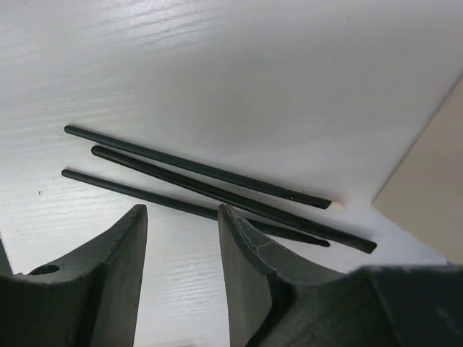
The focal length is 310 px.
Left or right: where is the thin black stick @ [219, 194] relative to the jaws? That's right.
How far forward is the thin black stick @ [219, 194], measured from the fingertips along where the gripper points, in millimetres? 23 millimetres from the fingertips.
